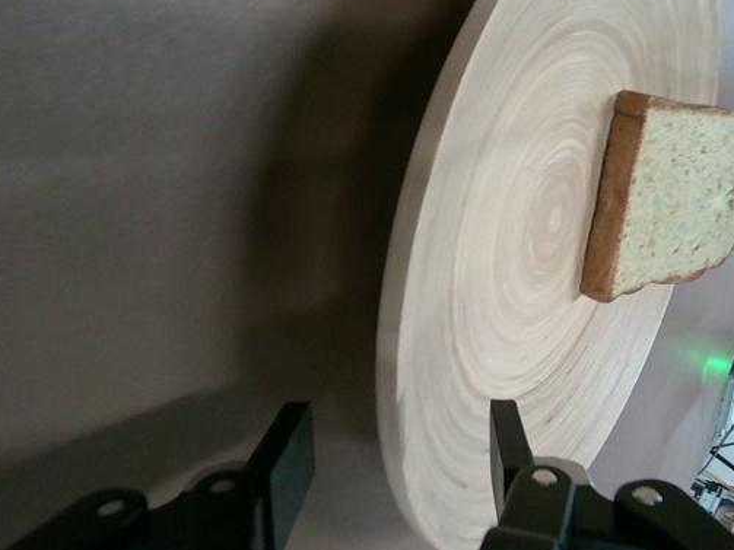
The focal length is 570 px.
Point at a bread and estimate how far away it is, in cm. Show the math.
Location: (682, 165)
Opposite edges: (658, 281), (693, 105)
Apparent size = √((693 - 658)² + (281 - 105)²) = 179 px
Actual size ≈ 10.6 cm
Depth = focal length · actual size / apparent size = 570 · 10.6 / 179 = 33.8 cm
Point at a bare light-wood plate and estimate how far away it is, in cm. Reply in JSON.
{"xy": [597, 6], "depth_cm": 24.1}
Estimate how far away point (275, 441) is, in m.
0.136
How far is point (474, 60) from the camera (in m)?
0.147
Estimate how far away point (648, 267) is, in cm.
33.3
